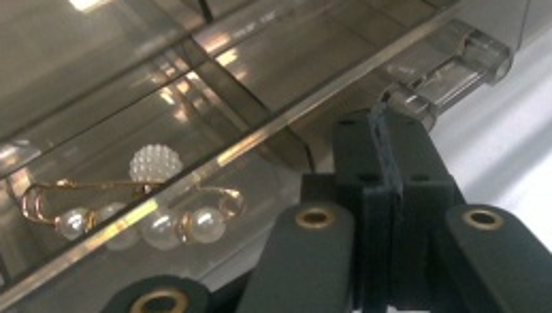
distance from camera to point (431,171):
86 mm.
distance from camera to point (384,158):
93 mm.
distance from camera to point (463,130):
157 mm.
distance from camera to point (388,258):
86 mm.
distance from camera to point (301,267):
67 mm.
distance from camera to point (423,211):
82 mm.
